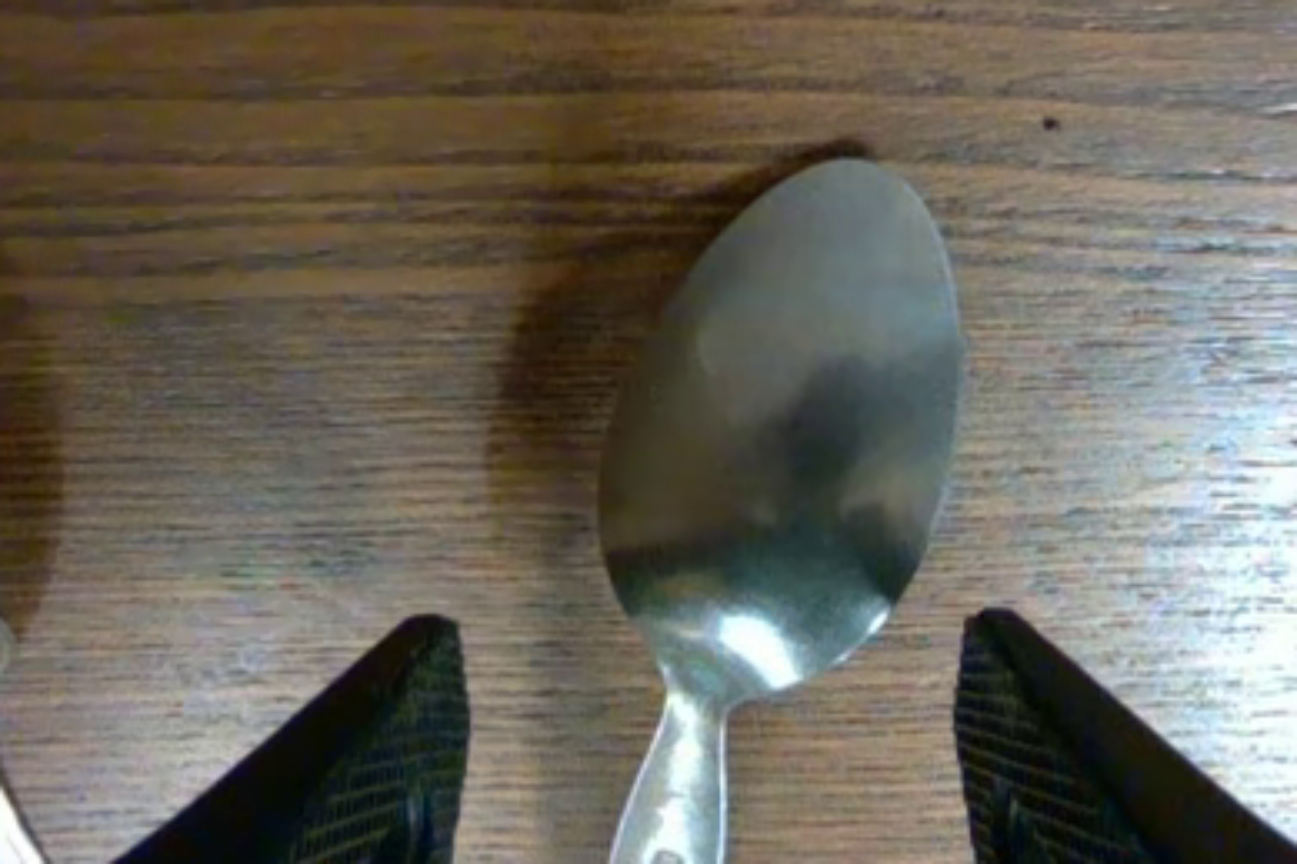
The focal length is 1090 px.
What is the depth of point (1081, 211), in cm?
9.3
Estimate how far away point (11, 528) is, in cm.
10.1
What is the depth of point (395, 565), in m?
0.104
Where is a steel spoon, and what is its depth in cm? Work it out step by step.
Position in the image: (781, 435)
Opposite edges: (597, 486), (917, 566)
Span in the image = sqrt((917 - 597)**2 + (566 - 486)**2) = 330 px
Actual span ~ 3.0 cm
Distance from the camera = focal length * actual span / span in the image = 1090 * 3.0 / 330 = 9.9 cm
